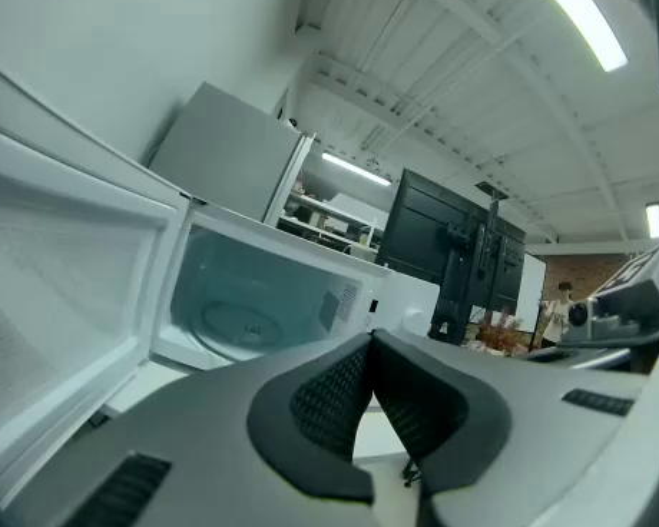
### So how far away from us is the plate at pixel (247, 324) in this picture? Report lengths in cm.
48.4

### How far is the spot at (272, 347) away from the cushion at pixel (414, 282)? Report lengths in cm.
can't see any cushion

